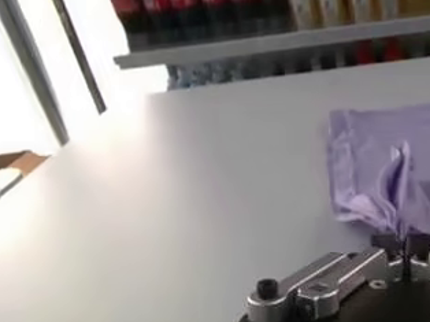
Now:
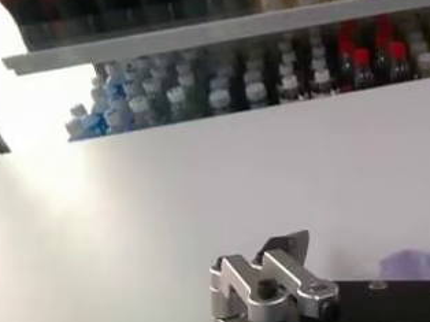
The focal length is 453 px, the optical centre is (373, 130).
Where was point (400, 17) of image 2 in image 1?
[408, 41]
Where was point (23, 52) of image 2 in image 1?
[127, 53]
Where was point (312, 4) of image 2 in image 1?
[335, 27]
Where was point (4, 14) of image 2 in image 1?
[119, 26]
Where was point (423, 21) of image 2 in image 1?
[427, 45]
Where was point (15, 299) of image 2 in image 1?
[163, 139]
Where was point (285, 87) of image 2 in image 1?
hidden
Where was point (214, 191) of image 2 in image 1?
[255, 106]
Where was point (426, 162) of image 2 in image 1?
[365, 96]
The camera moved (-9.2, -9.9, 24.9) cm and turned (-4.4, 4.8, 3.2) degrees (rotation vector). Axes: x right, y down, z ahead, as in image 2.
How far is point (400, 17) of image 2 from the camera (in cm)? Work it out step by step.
Match in image 1: (408, 41)
Lens distortion: small
With the camera's turn undone = (408, 41) rotated by (4.4, -4.8, -3.2) degrees = (364, 4)
Parallax in x = 364 − 400 = -36 px
Pixels from centre = 364 − 373 = -9 px
Depth = (focal length × move right − pixels from centre × move ahead) ÷ parallax = (453 × (-9.2) − (-9) × 24.9) ÷ (-36) = (-4167.6 − (-224.1)) ÷ (-36) = -3943.5 ÷ (-36) = 109.5 cm
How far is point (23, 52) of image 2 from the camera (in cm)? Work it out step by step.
Match in image 1: (127, 53)
Lens distortion: too large to triangulate
Depth ≈ 81.5 cm
